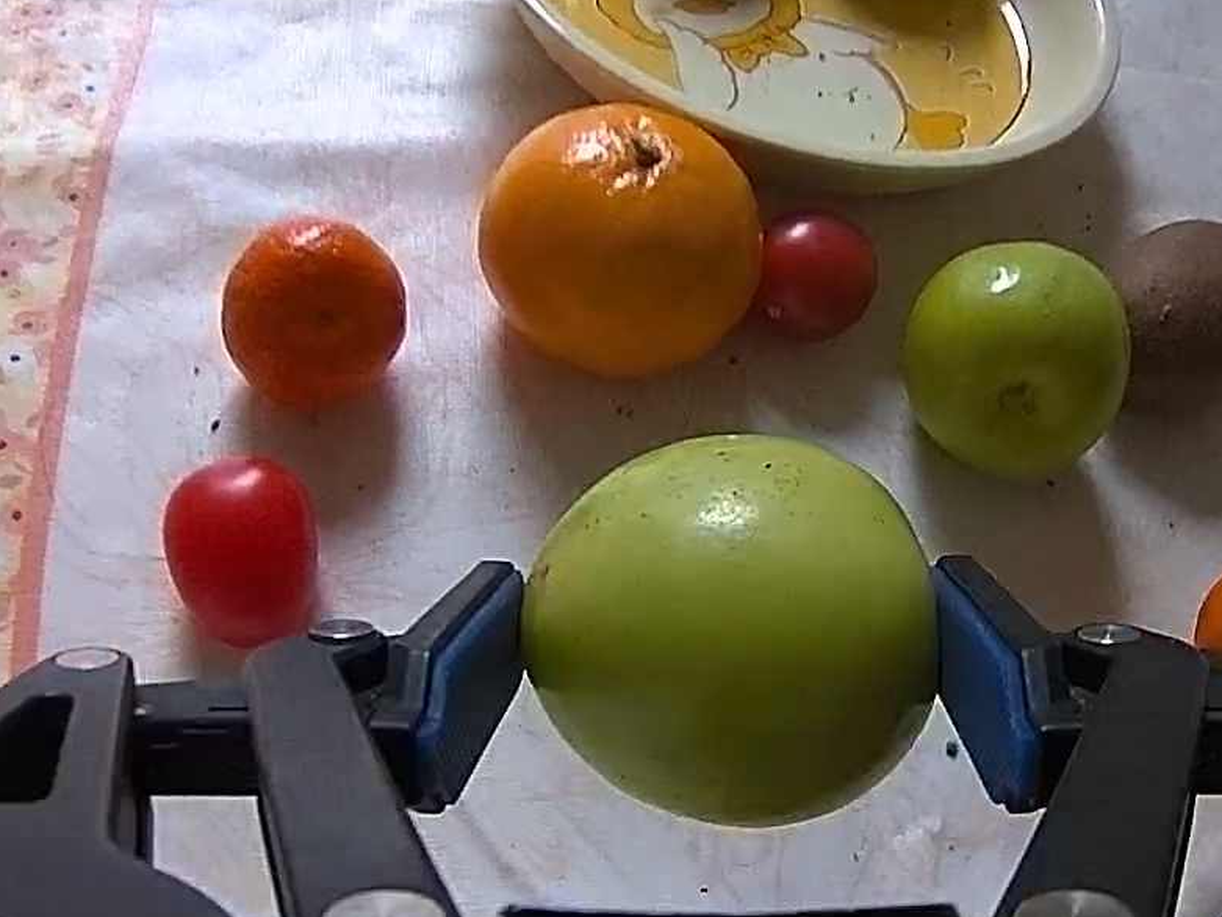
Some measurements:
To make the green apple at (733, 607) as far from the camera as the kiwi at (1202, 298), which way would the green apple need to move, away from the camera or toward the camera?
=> away from the camera
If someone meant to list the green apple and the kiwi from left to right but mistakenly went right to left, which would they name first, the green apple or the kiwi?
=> the kiwi
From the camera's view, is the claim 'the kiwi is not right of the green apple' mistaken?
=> yes
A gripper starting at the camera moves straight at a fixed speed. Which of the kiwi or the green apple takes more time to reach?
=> the kiwi
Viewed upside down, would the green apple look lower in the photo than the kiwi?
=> no
